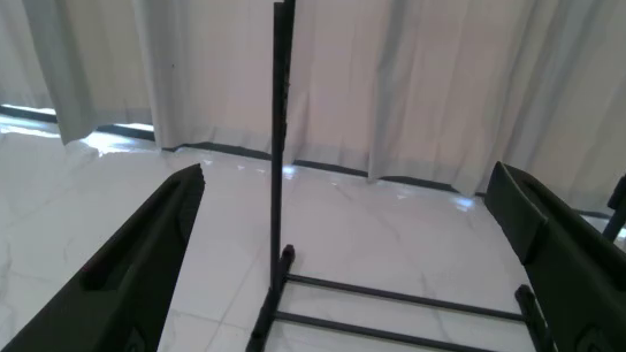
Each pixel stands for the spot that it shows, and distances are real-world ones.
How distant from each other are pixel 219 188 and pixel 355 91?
26.69 inches

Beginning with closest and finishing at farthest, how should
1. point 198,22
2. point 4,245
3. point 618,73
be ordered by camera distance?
point 4,245, point 618,73, point 198,22

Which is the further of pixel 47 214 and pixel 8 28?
pixel 8 28

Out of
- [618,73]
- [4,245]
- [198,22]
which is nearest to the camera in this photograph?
[4,245]

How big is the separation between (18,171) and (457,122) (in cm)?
175.4

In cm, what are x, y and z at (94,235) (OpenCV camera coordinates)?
(-69.3, 18.9, 118.0)

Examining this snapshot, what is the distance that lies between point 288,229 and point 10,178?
108.3cm

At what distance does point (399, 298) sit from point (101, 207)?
3.450ft

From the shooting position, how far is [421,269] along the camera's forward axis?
1.171 m

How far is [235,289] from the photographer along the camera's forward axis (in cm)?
103.5

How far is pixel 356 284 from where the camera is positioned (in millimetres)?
1093

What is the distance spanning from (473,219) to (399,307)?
23.89 inches

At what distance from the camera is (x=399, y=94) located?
4.961ft

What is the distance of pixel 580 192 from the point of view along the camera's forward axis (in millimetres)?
1515

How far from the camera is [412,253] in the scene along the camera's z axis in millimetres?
1236

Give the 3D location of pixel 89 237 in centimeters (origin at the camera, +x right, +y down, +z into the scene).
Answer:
(-70.4, 19.4, 116.7)

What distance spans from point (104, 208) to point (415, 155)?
1.236m

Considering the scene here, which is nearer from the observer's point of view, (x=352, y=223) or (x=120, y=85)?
(x=352, y=223)

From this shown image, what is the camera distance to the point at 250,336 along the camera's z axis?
901mm

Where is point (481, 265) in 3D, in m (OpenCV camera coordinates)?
(0.556, 0.294, 1.211)

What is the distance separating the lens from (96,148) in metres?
1.680

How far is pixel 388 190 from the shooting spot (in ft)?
5.204

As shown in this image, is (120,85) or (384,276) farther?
(120,85)
